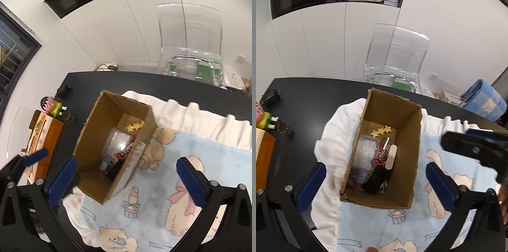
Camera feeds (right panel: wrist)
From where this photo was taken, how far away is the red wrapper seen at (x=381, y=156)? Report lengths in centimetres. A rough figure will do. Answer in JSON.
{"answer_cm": 26}
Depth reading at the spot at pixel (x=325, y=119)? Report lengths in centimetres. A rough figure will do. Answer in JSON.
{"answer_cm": 33}
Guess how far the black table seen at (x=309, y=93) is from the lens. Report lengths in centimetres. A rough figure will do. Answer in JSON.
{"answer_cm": 36}
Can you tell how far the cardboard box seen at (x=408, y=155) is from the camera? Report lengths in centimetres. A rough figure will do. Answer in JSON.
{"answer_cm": 21}
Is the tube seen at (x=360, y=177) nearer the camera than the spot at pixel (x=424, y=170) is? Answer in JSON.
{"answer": true}
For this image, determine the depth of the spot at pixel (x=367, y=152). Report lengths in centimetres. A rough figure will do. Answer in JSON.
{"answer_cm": 29}
